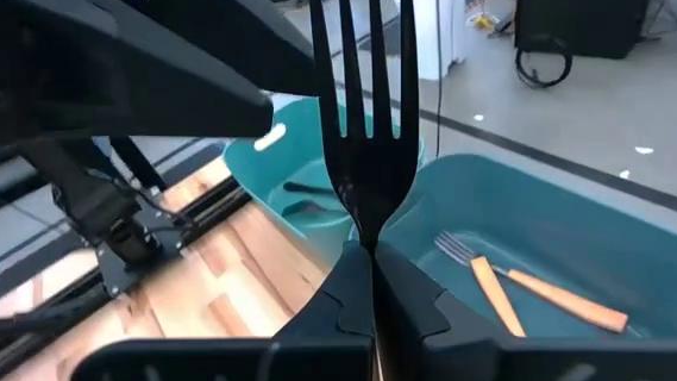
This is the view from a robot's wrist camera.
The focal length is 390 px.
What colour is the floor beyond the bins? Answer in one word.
Grey
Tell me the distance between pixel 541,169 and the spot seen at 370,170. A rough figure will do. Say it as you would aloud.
One hundred seventy-nine centimetres
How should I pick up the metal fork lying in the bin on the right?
Grasp it by its handle rather than its prongs, taking care not to catch the other handle lying across it.
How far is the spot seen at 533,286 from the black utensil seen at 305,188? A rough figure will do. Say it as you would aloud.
Thirty-six centimetres
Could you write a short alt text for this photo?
A gripper holds a dark fork upright above a wooden table, with more utensils lying in two bins behind it.
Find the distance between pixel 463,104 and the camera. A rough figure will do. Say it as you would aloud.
Two hundred sixteen centimetres
